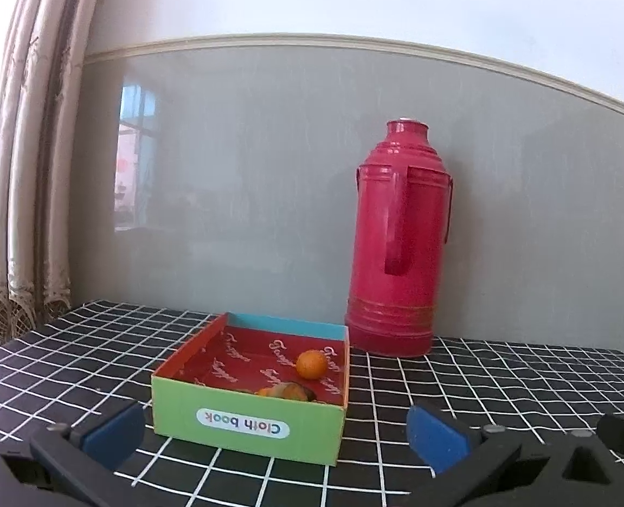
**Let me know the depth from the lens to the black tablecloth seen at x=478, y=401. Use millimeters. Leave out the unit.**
445

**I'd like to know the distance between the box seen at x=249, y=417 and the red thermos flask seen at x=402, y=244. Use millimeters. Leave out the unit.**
337

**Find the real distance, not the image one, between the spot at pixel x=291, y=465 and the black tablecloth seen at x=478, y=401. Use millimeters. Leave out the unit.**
269

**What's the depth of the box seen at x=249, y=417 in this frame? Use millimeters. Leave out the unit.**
297

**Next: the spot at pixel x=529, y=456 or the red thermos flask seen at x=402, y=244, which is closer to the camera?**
spot at pixel x=529, y=456

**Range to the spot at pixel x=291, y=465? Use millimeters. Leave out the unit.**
296

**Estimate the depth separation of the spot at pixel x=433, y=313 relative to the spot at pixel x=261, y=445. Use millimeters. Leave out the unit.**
314

